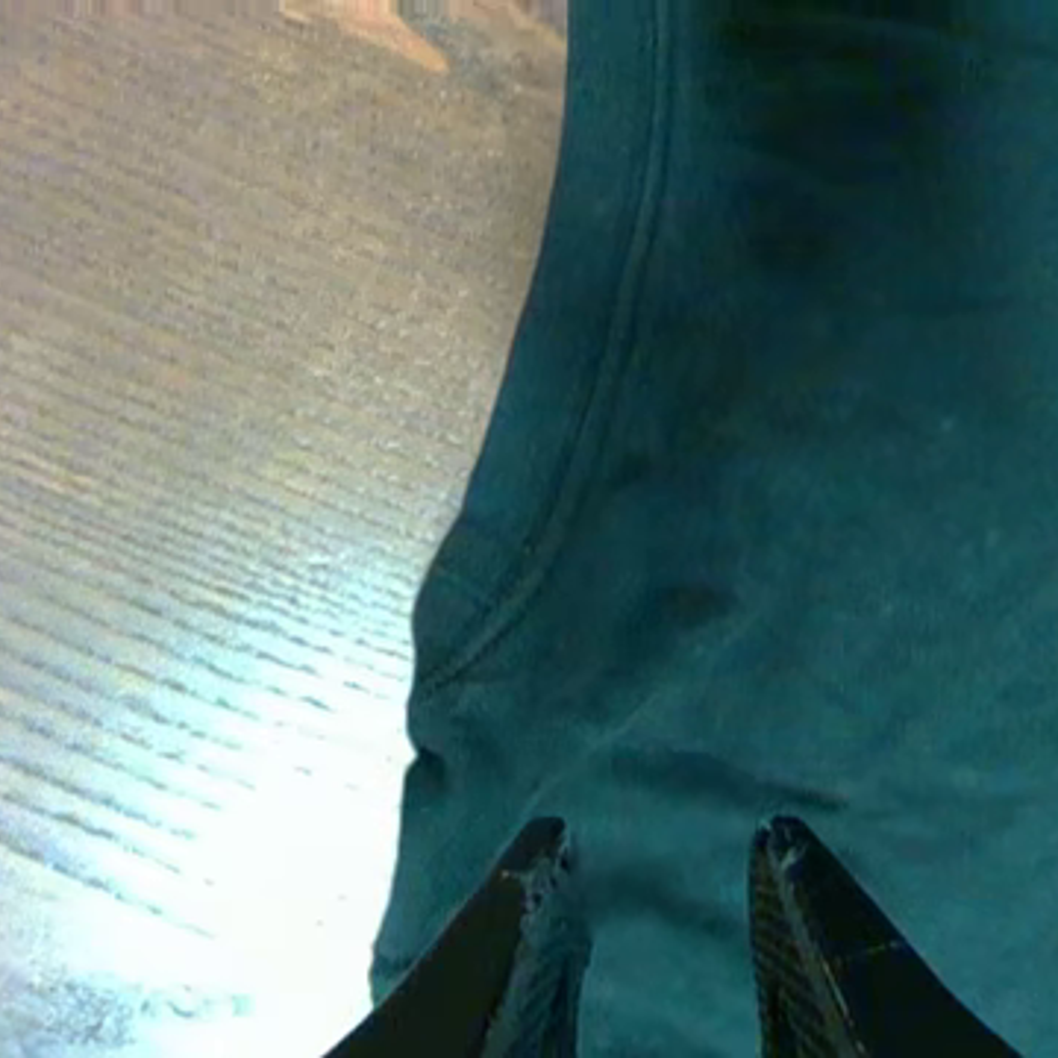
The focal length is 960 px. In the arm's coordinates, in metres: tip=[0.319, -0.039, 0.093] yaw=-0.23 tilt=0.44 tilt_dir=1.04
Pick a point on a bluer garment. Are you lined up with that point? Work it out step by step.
Bluer garment: at (1024, 545)
Where the gripper would land: (592, 676)
Error right in the picture ≈ 0.094 m
Error up in the picture ≈ 0.028 m
Picture right, in the arm's axes = (cos(yaw), sin(yaw)) = (cos(-0.23), sin(-0.23)) = (0.974, -0.228)
Picture up, in the arm's axes = (-sin(yaw), cos(yaw)) = (0.228, 0.974)
Move = error right × picture right + error up × picture up = 0.094 × (0.974, -0.228) + 0.028 × (0.228, 0.974) = (0.098, 0.006) m
Target = tip + move = (0.319, -0.039) + (0.098, 0.006) = (0.417, -0.033) m
Length of the move = √(0.098² + 0.006²) = 0.098 m
Lined up (within 0.02 m)? 0.098 ≥ 0.02, so no
